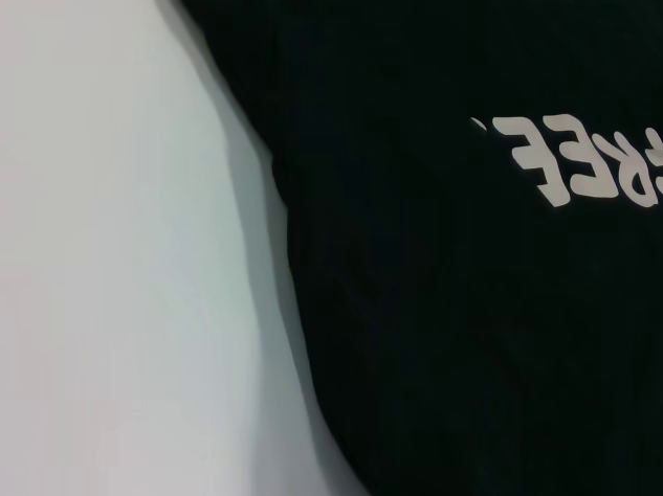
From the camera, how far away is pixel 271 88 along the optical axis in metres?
0.248

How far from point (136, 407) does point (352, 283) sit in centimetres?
8.2

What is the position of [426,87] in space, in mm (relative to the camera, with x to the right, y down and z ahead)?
(45, -77, 306)

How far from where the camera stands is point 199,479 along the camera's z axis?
0.185 meters

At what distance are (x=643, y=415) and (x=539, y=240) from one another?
86 millimetres

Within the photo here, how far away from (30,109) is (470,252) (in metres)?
0.171

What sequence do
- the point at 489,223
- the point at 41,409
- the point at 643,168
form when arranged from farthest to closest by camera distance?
the point at 643,168, the point at 489,223, the point at 41,409

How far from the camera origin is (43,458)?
0.551ft

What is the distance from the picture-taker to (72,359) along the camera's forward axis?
7.17 inches

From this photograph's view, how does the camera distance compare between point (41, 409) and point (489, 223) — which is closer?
point (41, 409)

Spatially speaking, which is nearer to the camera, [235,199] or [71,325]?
[71,325]

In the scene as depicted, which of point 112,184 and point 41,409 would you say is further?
point 112,184

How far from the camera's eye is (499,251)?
0.273 meters

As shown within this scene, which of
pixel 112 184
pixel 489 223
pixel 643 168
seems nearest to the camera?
pixel 112 184

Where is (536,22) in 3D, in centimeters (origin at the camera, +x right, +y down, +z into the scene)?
(12.1, -13.4, 38.3)

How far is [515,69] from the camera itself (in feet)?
1.152

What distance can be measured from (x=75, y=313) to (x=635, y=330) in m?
0.243

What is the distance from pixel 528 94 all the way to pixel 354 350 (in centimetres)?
20.2

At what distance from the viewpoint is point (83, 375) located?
182 mm

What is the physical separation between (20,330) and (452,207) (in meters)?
0.171

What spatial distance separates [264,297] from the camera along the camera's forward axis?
220 millimetres

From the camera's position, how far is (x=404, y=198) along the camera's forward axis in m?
0.258

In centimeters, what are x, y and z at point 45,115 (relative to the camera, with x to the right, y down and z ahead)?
(-9.3, -4.3, 21.0)
